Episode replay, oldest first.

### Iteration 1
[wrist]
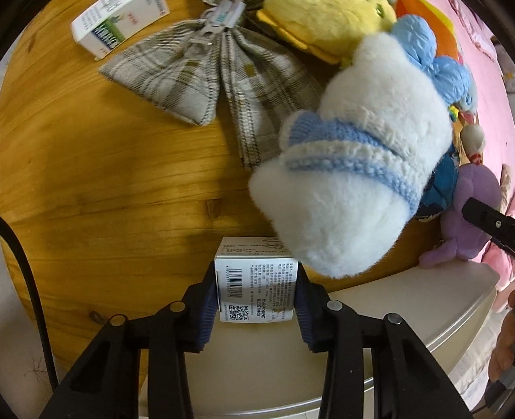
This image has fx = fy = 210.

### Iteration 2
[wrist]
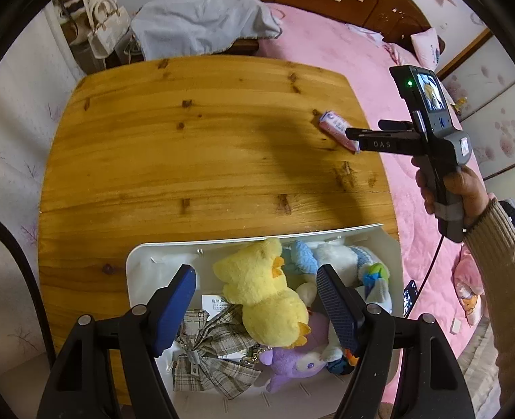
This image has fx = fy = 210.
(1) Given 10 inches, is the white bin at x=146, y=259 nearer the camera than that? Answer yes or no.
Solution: Yes.
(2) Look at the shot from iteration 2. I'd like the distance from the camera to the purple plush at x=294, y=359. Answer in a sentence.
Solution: The z-distance from the camera to the purple plush at x=294, y=359 is 7.0 inches.
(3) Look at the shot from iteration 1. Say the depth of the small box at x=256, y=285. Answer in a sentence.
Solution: The camera is separated from the small box at x=256, y=285 by 3.8 inches.
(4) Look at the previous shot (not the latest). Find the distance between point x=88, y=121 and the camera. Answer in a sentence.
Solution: The distance from the camera to point x=88, y=121 is 4.0 inches.
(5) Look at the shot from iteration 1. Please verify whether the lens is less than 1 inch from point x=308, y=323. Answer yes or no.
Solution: No.
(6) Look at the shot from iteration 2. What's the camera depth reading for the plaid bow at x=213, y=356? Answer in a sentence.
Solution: The picture puts the plaid bow at x=213, y=356 at a depth of 7.6 inches.
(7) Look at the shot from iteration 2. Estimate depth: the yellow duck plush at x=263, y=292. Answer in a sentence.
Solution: From where the picture was taken, the yellow duck plush at x=263, y=292 is about 7.0 inches away.
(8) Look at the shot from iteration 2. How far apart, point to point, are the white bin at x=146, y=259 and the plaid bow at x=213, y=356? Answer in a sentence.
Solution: The actual distance between the white bin at x=146, y=259 and the plaid bow at x=213, y=356 is close to 5.4 inches.
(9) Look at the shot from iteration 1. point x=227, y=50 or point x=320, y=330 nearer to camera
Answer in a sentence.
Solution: Looking at point x=227, y=50 and point x=320, y=330, what sits nearer the lens is point x=320, y=330.
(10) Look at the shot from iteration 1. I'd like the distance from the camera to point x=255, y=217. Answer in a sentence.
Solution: The picture puts point x=255, y=217 at a depth of 5.1 inches.
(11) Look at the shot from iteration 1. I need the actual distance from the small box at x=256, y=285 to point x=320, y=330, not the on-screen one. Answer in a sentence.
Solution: From the small box at x=256, y=285 to point x=320, y=330 it is 1.6 inches.
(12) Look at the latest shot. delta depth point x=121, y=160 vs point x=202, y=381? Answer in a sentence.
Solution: From the viewpoint, point x=121, y=160 is farther than point x=202, y=381 by approximately 2.1 inches.
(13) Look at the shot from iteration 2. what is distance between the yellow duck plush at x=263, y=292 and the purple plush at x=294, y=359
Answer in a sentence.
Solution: Taking depth into account, the yellow duck plush at x=263, y=292 and the purple plush at x=294, y=359 are 3.7 inches apart.
